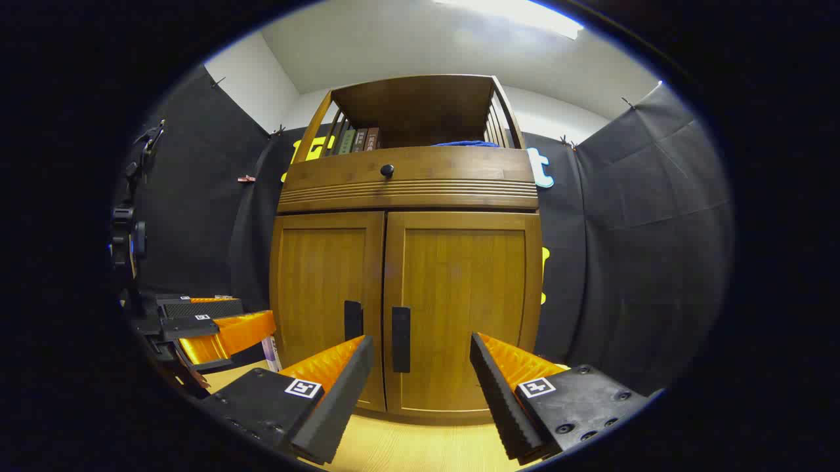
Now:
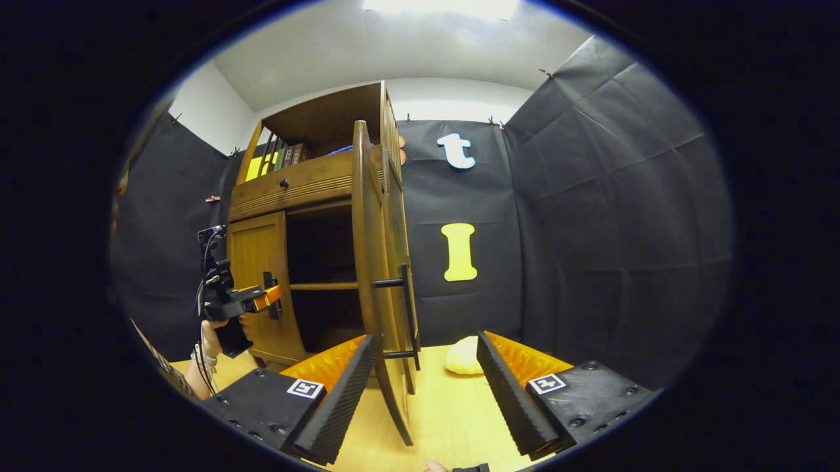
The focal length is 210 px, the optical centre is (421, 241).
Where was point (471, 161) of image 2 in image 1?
[550, 181]
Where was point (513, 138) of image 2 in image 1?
[587, 162]
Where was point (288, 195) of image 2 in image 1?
[392, 189]
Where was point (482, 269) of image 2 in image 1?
[548, 295]
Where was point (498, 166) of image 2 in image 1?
[571, 189]
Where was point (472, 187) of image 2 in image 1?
[549, 207]
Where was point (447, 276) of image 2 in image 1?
hidden
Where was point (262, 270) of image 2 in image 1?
[335, 288]
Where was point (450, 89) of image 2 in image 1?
[520, 100]
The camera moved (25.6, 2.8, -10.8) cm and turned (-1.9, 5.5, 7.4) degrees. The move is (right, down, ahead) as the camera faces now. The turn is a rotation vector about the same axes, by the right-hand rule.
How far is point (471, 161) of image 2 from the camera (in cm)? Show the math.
In image 1: (550, 181)
Lens distortion: too large to triangulate
Depth by eye: about 109.0 cm
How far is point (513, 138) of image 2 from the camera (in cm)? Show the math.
In image 1: (587, 162)
Lens distortion: too large to triangulate
Depth by eye: about 102.8 cm
